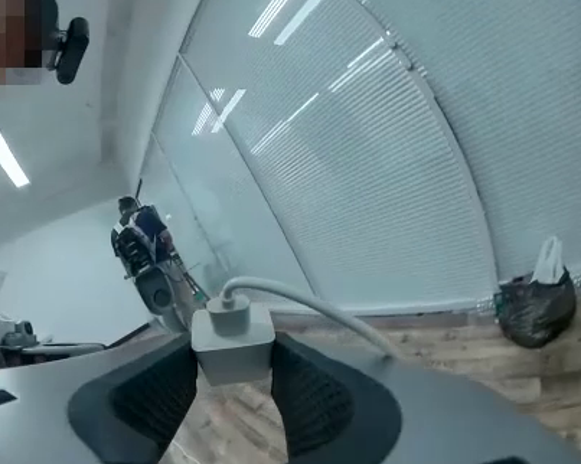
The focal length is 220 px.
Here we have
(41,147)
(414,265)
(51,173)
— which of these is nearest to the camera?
(414,265)

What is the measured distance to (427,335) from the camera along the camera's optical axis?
0.969m

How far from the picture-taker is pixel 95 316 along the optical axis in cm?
260.5

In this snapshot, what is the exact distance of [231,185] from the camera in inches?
66.51

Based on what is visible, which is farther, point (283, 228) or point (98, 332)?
point (98, 332)

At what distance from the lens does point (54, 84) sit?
4.219ft

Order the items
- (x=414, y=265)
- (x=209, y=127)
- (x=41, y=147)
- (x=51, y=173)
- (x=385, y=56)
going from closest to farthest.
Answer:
(x=385, y=56), (x=414, y=265), (x=209, y=127), (x=41, y=147), (x=51, y=173)

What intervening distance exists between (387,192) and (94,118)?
394.9 cm

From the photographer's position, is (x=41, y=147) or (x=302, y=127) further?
(x=41, y=147)

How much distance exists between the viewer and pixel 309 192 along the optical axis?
4.282 ft

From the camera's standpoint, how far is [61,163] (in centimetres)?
241.3

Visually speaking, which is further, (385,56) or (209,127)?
(209,127)

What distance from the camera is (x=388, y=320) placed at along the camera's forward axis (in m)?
1.230

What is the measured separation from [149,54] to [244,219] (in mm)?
2030

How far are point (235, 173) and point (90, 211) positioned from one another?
3.469 metres

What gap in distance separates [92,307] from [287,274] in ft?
11.399

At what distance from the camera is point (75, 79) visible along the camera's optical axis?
148.6 centimetres

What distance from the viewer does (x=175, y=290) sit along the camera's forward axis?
188.0cm

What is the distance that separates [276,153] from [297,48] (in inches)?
24.10

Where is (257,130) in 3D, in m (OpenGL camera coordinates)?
(-0.195, 0.658, -1.318)

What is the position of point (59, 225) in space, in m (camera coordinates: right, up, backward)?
(-3.965, 0.087, -2.479)

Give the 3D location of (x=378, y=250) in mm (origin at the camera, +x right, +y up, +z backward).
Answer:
(481, -98, -1193)

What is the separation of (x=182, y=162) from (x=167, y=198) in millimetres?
795
